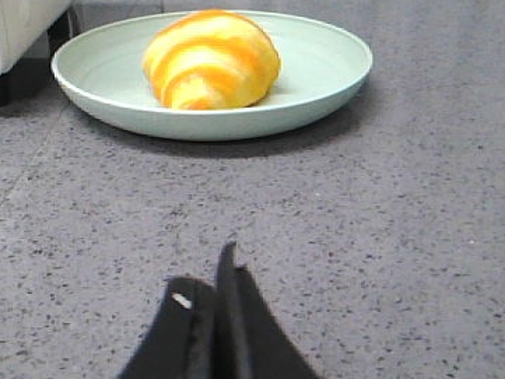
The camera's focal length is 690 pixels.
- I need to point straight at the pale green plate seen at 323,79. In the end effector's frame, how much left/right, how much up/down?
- It's 7.4cm to the right and 4.7cm down in the gripper's frame.
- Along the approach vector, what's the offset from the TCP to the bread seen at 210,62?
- 27.6cm from the fingertips.
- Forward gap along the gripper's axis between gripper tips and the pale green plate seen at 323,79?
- That'd be 32.7cm.
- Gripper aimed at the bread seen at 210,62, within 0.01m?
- No
